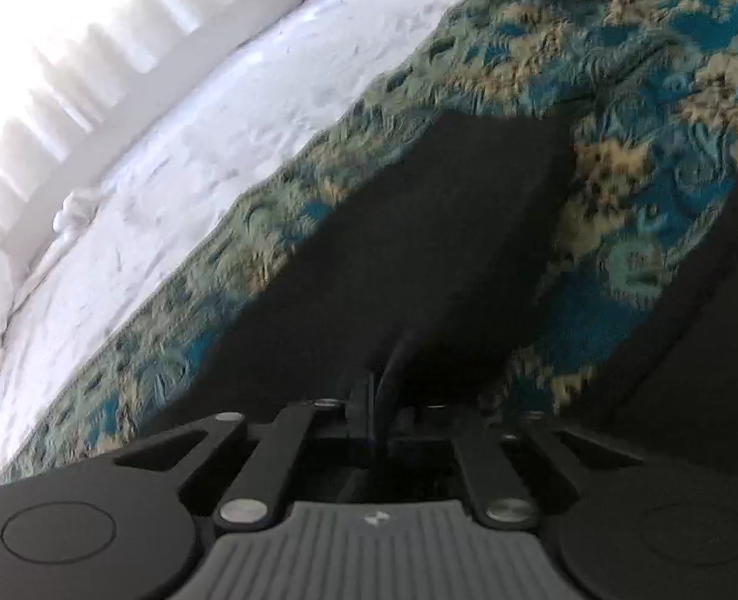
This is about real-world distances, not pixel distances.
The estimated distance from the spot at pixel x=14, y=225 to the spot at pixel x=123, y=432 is 1319 mm.
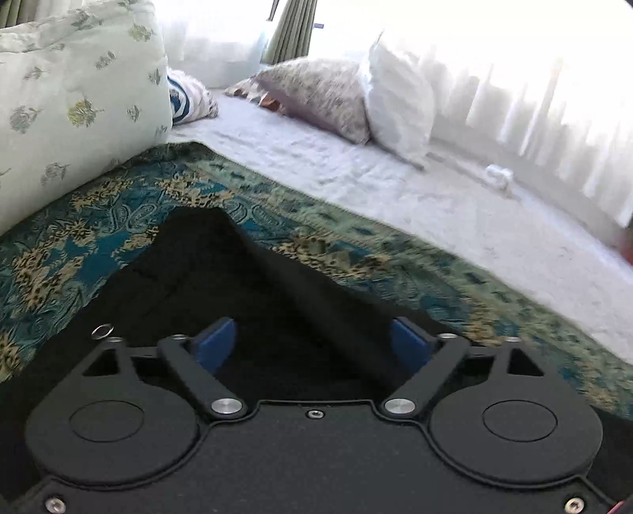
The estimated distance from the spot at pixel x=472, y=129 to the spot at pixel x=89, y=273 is 1475 mm.
